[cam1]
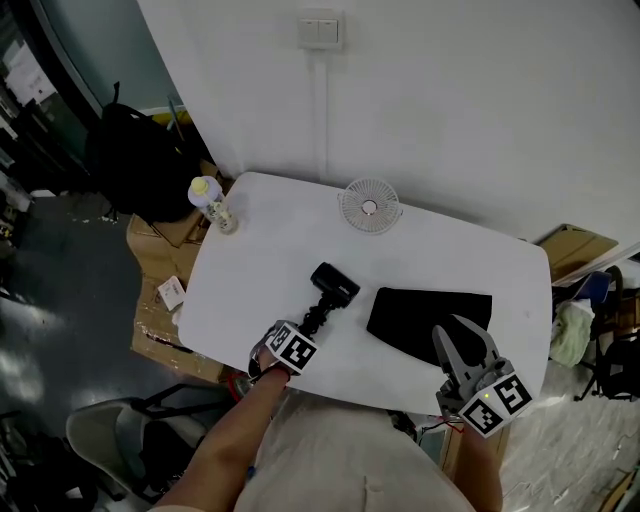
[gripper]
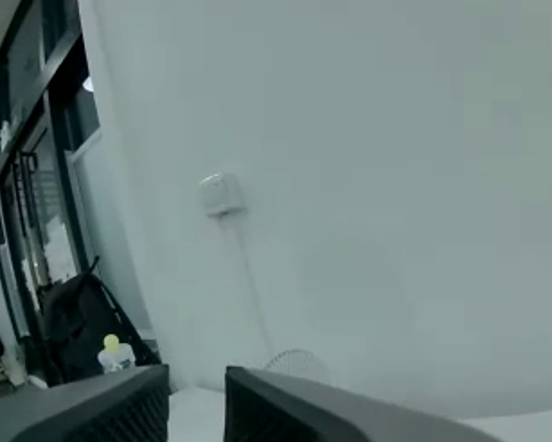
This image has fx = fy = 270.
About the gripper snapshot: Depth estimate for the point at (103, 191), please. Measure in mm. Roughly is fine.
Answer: about 1353 mm
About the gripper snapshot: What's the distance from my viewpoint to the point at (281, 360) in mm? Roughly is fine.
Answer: about 441 mm
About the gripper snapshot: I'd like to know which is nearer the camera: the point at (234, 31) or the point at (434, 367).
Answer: the point at (434, 367)
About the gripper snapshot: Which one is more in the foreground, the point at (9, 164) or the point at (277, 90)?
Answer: the point at (277, 90)
